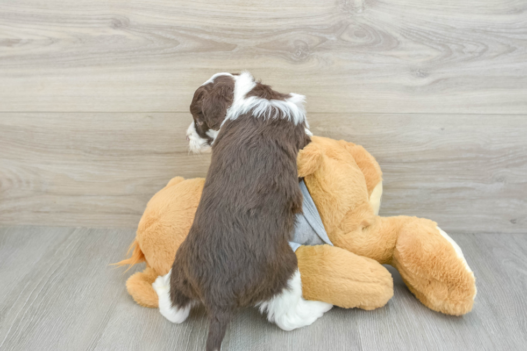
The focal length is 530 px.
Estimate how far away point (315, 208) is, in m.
0.783
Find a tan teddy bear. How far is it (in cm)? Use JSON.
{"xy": [343, 228], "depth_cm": 79.0}
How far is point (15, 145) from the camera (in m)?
0.988
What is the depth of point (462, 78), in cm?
90.1
